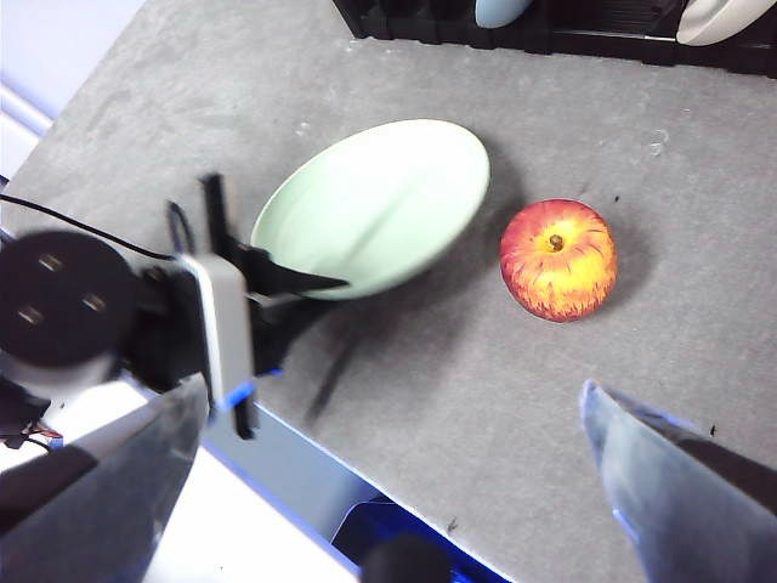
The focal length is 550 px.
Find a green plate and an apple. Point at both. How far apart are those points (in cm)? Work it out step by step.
Green plate: pixel (378, 207), depth: about 45.0 cm
Apple: pixel (559, 258), depth: about 31.9 cm
Difference in the image plane: about 12.1 cm
Depth difference = 45.0 - 31.9 = 13.1 cm
Straight-line distance = sqrt(difference in the image plane^2 + depth difference^2) = sqrt(12.1^2 + 13.1^2) = 17.8 cm
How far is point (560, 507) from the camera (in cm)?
32.3
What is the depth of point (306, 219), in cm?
46.4
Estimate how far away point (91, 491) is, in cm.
8.7
